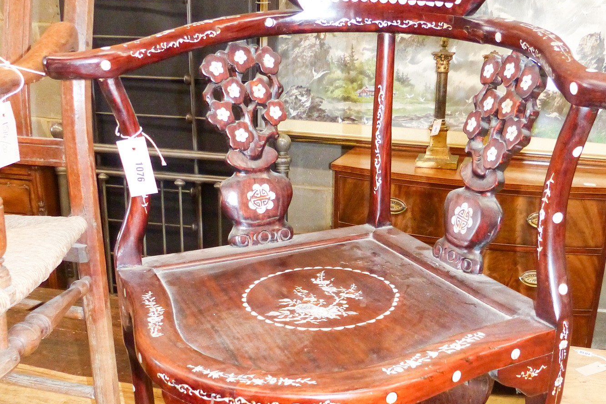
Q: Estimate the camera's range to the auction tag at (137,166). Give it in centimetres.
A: Roughly 112.8 cm.
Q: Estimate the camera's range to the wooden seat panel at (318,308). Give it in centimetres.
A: Roughly 104.1 cm.
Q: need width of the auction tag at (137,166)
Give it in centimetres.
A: Roughly 3.2 cm.
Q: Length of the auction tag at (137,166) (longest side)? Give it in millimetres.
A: Roughly 72 mm.
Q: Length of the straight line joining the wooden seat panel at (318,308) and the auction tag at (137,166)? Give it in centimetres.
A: Roughly 29.1 cm.
